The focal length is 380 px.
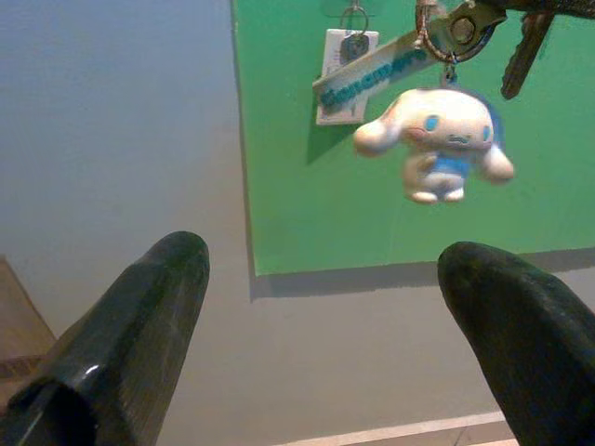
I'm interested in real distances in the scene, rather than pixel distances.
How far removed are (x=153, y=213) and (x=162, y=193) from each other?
3.0 cm

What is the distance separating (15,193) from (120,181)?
0.112 metres

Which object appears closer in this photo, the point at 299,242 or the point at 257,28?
the point at 257,28

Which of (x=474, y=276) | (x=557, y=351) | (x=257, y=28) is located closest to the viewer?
(x=557, y=351)

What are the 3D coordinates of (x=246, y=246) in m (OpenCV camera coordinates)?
(-0.074, 0.026, 0.487)

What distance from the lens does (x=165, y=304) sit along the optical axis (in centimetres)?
7.0

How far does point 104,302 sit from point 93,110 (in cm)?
36.7

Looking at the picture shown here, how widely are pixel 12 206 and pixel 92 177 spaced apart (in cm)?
9.8

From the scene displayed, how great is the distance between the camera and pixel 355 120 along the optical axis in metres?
0.385

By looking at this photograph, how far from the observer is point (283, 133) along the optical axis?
392 millimetres

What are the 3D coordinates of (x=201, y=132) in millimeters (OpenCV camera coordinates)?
(-106, -97, 390)

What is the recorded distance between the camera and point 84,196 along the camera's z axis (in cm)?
42.0

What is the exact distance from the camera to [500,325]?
3.03 inches

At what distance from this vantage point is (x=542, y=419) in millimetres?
65

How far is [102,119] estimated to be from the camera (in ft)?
1.217

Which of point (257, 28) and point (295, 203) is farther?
point (295, 203)

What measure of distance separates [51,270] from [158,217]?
0.532 feet

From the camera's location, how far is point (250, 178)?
1.384ft

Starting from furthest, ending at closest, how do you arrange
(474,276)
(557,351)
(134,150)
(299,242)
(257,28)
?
(299,242) → (134,150) → (257,28) → (474,276) → (557,351)

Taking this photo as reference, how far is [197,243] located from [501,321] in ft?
0.233

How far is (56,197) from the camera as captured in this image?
1.363ft

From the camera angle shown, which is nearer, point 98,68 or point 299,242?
point 98,68

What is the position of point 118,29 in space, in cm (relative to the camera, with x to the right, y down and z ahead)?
(-16.1, -17.1, 32.5)
